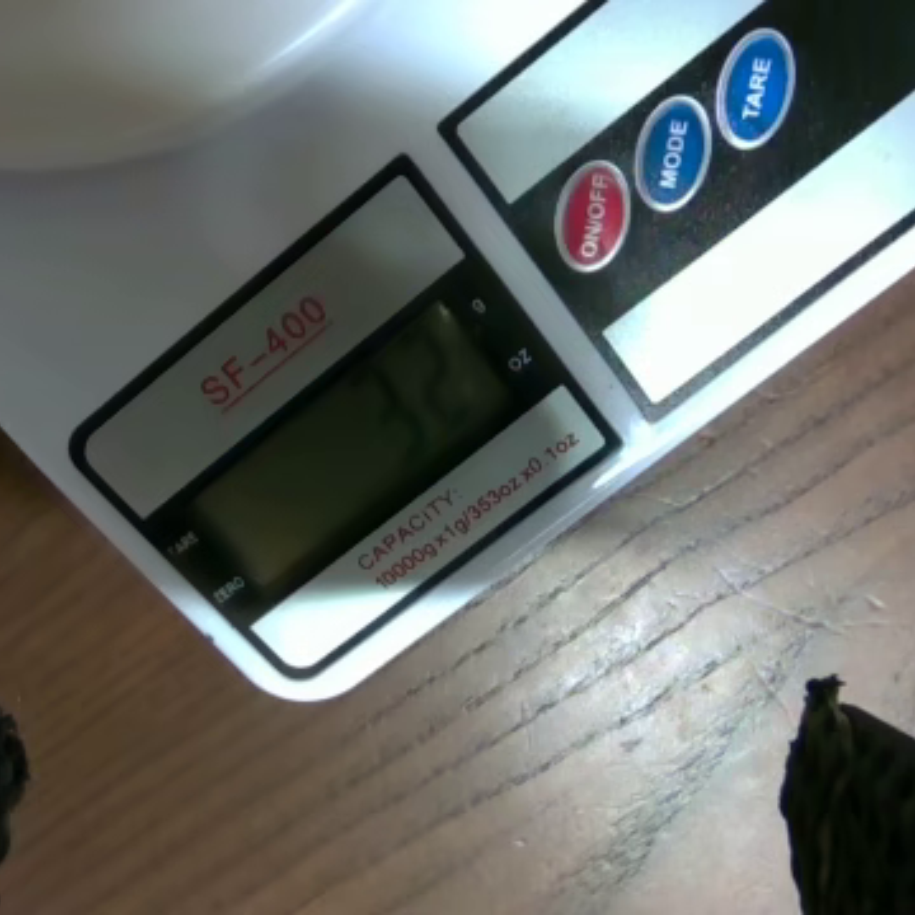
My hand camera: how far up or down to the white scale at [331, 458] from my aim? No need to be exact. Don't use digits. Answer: up: fifteen millimetres
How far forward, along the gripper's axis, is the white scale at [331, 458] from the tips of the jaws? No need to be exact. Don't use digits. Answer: forty-six millimetres
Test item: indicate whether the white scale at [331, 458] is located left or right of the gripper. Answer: left
